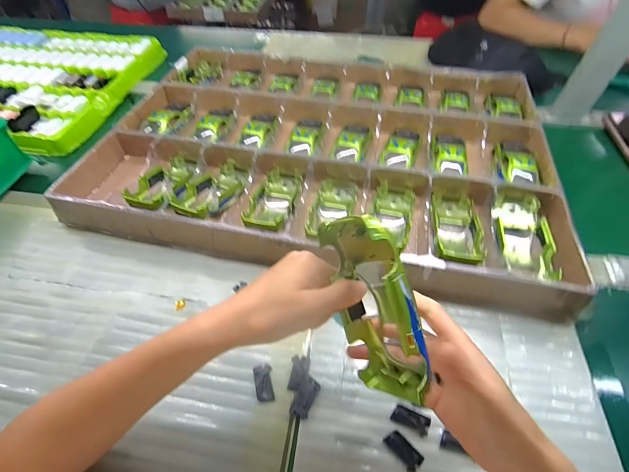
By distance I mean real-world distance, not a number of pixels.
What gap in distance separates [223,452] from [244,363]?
78 mm

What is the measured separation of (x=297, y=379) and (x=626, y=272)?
41.4 cm

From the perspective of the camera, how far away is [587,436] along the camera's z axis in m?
0.293

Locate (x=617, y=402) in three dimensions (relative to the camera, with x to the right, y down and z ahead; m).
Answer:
(0.291, 0.160, 0.317)

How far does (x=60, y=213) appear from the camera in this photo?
16.88 inches

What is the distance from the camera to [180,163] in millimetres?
512

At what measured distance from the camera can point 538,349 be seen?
337mm

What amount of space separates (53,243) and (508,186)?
0.614m

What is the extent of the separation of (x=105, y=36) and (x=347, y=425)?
980 millimetres

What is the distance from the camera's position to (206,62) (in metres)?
0.696

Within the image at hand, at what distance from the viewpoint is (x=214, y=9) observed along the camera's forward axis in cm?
152.8

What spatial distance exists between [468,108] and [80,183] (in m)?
0.622

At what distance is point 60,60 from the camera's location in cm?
71.8

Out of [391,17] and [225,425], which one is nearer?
[225,425]

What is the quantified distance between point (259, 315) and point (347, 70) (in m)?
0.573

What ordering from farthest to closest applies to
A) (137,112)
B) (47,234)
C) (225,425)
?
(137,112) > (47,234) > (225,425)

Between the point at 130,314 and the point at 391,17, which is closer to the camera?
the point at 130,314

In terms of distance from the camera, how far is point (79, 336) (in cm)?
34.7

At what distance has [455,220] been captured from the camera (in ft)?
1.442

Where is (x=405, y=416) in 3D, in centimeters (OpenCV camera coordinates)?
(8.5, 16.8, 30.3)

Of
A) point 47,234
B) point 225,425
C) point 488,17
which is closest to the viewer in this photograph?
point 225,425

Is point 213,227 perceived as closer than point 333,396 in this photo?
No

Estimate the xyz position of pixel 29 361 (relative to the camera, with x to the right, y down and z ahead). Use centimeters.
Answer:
(-29.6, 13.0, 33.2)
